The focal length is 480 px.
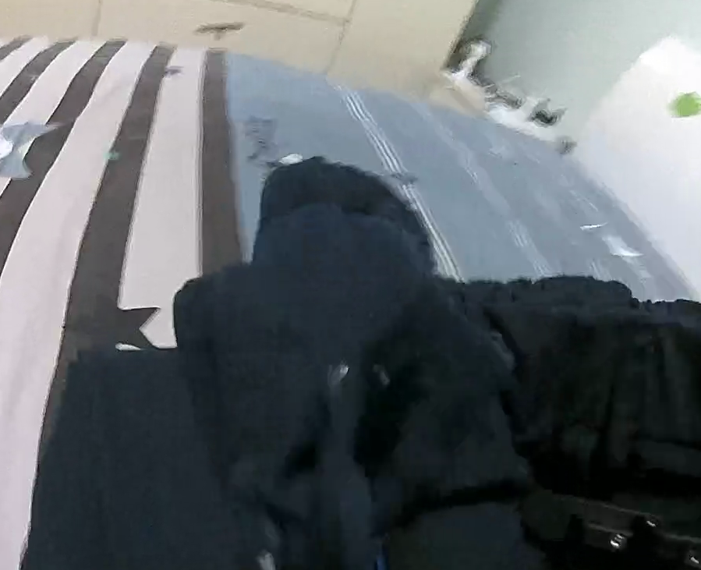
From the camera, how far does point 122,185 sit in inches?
16.85

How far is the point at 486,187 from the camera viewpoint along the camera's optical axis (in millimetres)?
738

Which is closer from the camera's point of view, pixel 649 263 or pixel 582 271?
pixel 582 271

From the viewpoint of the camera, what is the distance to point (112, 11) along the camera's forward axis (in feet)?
3.725

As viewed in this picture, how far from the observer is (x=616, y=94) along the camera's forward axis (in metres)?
1.166

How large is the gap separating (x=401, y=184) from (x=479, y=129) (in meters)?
0.485

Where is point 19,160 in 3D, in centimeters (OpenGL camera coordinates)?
(-35.0, 15.2, -41.1)

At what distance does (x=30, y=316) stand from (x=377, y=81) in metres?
1.499

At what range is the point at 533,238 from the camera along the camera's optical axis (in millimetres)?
668

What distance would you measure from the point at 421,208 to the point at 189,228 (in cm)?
29.8

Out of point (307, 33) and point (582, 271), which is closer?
point (582, 271)

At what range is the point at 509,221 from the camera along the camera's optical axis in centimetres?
67.5

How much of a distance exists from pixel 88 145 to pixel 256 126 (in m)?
0.229

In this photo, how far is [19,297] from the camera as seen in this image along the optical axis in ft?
0.958

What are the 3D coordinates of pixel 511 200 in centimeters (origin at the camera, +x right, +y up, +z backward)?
(26.2, 14.5, -74.4)

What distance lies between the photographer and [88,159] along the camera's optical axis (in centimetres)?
44.6

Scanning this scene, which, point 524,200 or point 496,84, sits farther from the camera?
point 496,84
